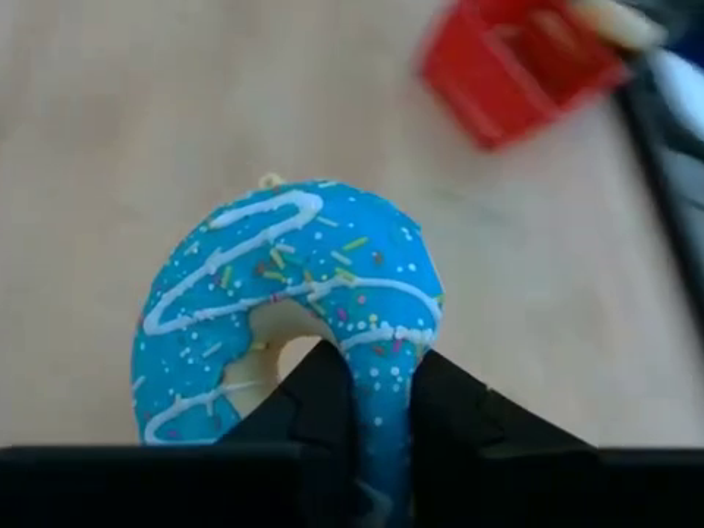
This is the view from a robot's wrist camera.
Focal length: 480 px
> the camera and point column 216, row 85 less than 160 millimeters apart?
No.
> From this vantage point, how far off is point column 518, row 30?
Looks like 425 millimeters.
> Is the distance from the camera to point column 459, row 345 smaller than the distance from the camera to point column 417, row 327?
No.
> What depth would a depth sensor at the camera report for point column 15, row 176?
It's roughly 178 millimeters from the lens.
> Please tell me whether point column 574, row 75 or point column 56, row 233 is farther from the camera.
Point column 574, row 75 sits farther back.
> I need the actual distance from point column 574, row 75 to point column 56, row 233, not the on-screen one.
Looks like 415 millimeters.
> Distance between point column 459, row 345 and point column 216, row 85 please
Around 191 millimeters, point to point.
